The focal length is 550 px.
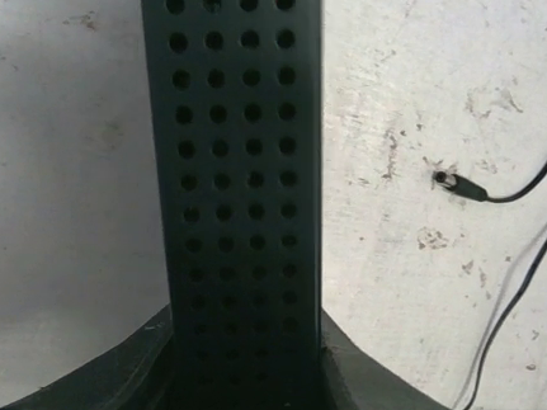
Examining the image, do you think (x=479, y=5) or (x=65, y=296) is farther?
(x=479, y=5)

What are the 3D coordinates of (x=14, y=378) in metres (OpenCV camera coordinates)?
(-0.083, 0.056, 0.171)

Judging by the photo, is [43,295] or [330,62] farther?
[330,62]

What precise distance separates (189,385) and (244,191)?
39 mm

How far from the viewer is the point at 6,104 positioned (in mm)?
154

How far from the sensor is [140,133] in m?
0.176

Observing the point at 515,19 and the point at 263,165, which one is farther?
the point at 515,19

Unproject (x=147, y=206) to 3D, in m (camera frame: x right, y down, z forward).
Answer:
(-0.042, 0.001, 0.182)

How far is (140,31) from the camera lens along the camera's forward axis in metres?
0.169

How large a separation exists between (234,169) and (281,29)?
2.4 centimetres

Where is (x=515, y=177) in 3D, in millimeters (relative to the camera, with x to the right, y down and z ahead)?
(124, -14, 284)

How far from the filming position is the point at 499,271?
29.7 centimetres

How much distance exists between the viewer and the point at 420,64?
0.760 ft

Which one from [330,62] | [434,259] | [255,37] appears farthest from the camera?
[434,259]

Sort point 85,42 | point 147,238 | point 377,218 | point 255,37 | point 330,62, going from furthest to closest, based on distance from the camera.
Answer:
point 377,218 > point 330,62 > point 147,238 > point 85,42 > point 255,37

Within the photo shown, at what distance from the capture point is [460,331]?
11.47 inches

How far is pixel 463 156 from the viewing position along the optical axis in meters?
0.259

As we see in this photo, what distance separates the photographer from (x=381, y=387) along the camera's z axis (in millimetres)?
85

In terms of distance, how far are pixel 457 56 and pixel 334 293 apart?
115mm

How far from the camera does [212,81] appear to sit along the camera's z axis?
0.299ft

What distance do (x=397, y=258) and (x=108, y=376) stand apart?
0.602 feet

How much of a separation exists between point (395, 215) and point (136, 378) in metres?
0.175

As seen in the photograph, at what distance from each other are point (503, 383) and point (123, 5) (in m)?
0.299
